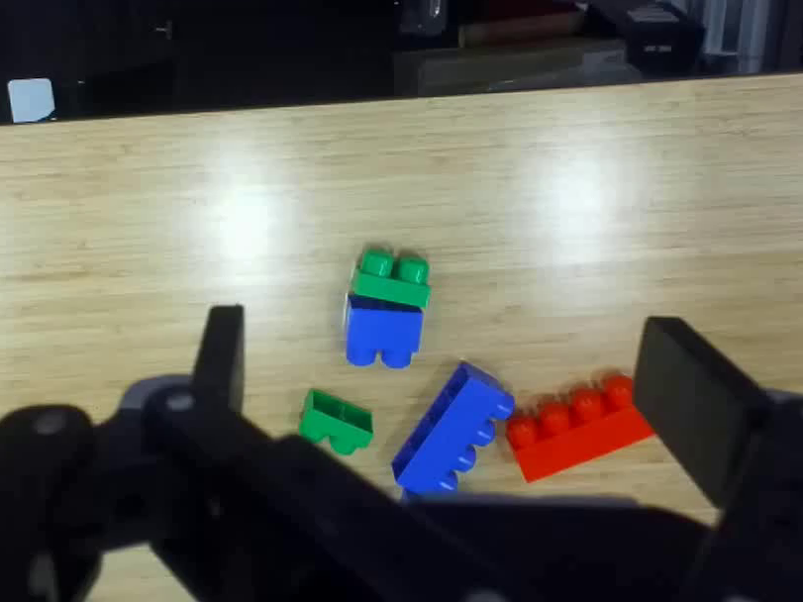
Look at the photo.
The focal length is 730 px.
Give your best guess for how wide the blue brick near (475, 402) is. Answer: ~5.7 centimetres
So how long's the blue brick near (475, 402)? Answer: ~13.6 centimetres
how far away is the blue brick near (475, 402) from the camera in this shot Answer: ~64.7 centimetres
